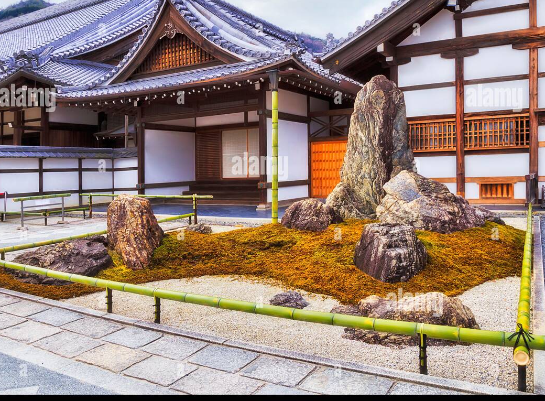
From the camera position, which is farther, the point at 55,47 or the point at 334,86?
the point at 55,47

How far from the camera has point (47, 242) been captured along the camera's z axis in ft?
23.5

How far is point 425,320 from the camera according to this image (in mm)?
4058

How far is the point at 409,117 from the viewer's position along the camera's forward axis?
1270 cm

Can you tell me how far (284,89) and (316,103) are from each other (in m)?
2.60

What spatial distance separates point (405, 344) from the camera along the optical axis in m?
4.01

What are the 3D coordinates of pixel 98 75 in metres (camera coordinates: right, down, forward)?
(-8.34, -6.01, 20.34)

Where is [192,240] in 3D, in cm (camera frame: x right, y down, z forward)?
(-149, 74, 795)

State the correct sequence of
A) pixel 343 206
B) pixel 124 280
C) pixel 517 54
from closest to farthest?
pixel 124 280 → pixel 343 206 → pixel 517 54

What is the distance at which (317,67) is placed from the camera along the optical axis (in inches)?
583

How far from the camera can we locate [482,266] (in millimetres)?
6198

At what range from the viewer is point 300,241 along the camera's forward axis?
24.3 ft

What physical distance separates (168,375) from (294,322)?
5.82 ft

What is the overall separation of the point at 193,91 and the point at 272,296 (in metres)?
10.2

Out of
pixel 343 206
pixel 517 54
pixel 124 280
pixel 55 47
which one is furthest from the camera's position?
pixel 55 47

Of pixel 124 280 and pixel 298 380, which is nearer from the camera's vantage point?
pixel 298 380

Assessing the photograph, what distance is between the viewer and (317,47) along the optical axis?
5031 centimetres

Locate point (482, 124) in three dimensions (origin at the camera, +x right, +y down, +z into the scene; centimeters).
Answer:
(574, -208, 1191)

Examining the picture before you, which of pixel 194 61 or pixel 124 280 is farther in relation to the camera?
pixel 194 61

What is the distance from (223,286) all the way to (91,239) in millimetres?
2717

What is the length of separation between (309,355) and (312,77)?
35.6 ft

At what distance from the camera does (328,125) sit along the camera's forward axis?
16649 mm

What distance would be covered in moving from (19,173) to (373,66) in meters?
12.7
